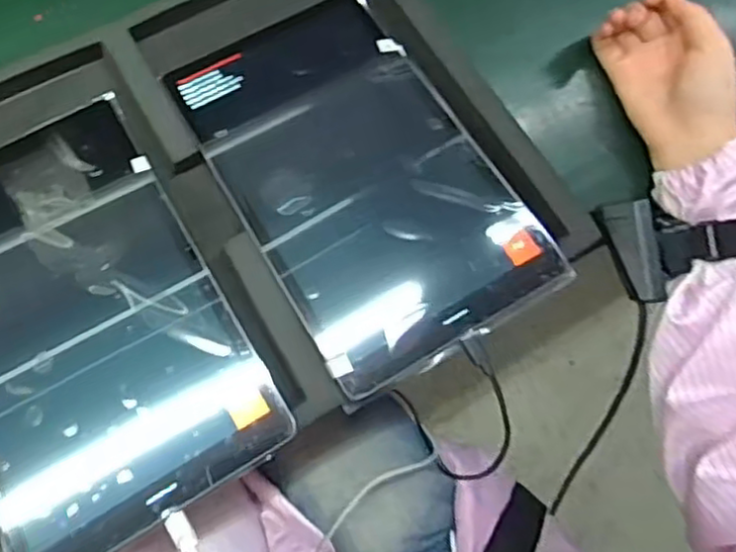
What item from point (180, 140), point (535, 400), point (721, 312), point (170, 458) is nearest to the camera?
point (170, 458)

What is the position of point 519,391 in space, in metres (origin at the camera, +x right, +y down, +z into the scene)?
(0.239, 0.182, 1.278)

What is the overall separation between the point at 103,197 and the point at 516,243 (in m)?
0.273

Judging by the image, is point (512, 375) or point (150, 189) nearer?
point (150, 189)

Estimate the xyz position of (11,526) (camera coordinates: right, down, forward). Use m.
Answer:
(-0.194, 0.135, 0.358)

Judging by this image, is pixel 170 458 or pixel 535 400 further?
pixel 535 400

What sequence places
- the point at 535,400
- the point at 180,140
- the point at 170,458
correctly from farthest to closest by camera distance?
1. the point at 535,400
2. the point at 180,140
3. the point at 170,458

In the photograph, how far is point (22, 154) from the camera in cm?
41.7

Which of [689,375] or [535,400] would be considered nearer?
[689,375]

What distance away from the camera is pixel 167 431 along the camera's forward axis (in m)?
0.390

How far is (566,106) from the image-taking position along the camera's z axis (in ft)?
1.786

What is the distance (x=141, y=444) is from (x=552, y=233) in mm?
294

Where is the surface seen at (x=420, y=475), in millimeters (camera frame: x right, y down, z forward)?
(34, 157, 611)

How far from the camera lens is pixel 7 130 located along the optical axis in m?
0.416

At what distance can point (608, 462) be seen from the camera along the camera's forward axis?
1.275 metres

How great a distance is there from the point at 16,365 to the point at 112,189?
0.406ft

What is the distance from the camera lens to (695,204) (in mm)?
503

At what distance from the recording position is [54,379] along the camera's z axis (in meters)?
0.380

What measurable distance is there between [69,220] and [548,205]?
32.0 centimetres

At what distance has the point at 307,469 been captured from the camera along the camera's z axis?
61.5cm

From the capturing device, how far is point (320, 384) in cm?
41.9

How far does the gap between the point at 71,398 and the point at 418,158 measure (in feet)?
0.887

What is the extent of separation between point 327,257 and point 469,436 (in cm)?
90.3
